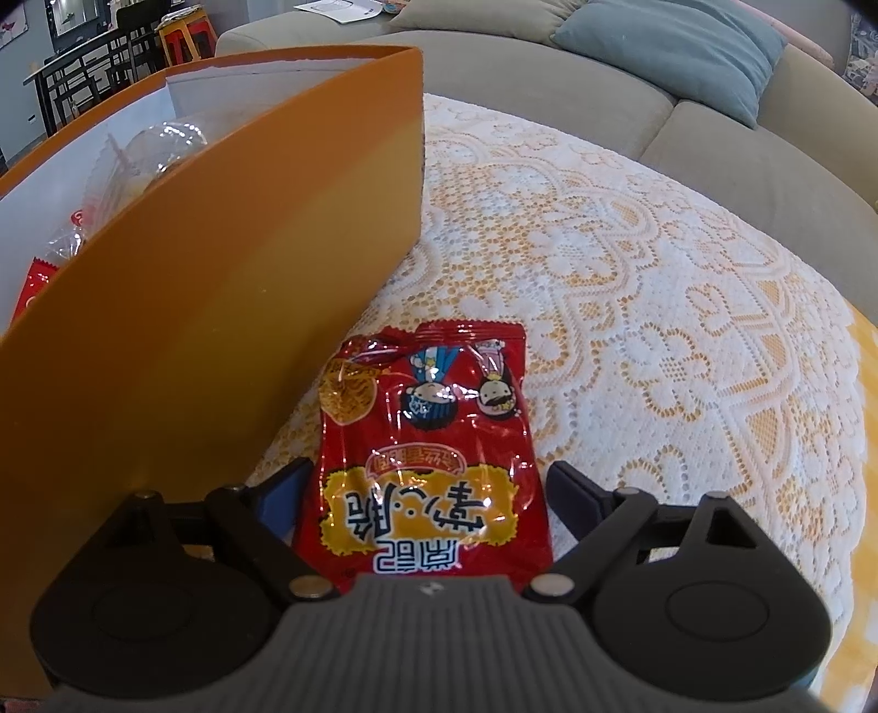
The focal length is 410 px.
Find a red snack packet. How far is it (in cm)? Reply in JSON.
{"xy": [433, 439], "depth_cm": 13.7}
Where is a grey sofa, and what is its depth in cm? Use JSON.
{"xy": [549, 98], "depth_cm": 43.9}
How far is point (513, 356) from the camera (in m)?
0.158
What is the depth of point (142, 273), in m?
0.075
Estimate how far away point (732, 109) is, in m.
0.467
